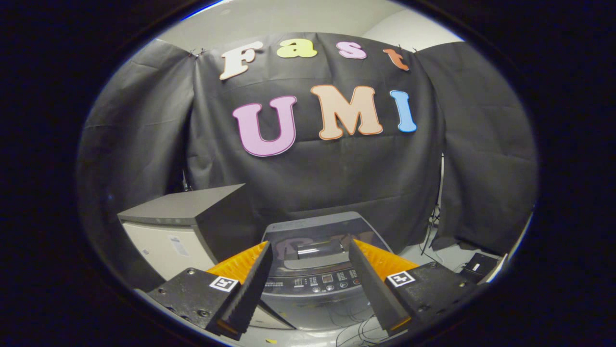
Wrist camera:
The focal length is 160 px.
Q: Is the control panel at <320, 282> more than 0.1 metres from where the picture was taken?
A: Yep
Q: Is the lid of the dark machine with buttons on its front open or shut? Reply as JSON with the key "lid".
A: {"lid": "shut"}
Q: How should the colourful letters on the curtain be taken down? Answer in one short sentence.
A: Hold each letter by its edges and peel it away gently so that neither it nor the cloth is damaged.
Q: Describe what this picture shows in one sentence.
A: A wide-angle view past two gripper fingers shows a dark machine with a row of buttons and a box-shaped cabinet in front of a black curtain with colourful letters on it.
